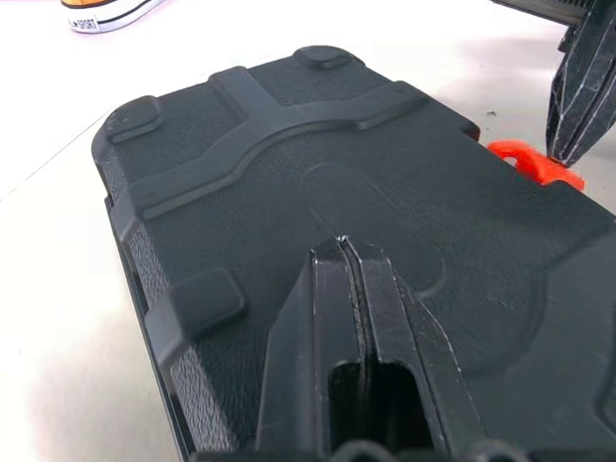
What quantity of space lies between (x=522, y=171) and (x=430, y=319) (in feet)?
0.33

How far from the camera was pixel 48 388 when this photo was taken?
14.7 cm

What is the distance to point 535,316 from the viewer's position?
3.93 inches

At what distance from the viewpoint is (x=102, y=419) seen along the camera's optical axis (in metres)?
0.14

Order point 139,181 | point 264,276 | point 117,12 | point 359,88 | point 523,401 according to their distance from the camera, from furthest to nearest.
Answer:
point 117,12
point 359,88
point 139,181
point 264,276
point 523,401

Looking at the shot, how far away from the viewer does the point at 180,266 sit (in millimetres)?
115

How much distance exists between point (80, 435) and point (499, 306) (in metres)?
0.14

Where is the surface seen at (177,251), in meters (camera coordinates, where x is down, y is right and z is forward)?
(0.006, -0.039, 0.118)

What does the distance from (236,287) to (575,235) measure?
10.0 cm

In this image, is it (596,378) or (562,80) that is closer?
(596,378)

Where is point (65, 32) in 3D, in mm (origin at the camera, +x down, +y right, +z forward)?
(-187, -228, 363)

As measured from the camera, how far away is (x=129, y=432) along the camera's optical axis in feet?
0.44

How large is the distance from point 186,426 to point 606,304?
0.12 meters

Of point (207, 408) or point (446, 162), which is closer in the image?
point (207, 408)

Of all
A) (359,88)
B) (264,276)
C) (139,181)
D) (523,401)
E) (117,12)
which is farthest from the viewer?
(117,12)

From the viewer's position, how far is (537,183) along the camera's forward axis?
13.4 cm

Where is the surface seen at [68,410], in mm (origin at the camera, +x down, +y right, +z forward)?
(66, -87, 141)

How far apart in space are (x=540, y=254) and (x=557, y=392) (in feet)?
0.13

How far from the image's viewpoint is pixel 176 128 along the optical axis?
162 mm

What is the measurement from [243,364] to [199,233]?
4.5 centimetres

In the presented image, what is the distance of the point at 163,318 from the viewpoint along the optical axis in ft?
0.35

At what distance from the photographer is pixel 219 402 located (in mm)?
92

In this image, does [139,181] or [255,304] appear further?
[139,181]
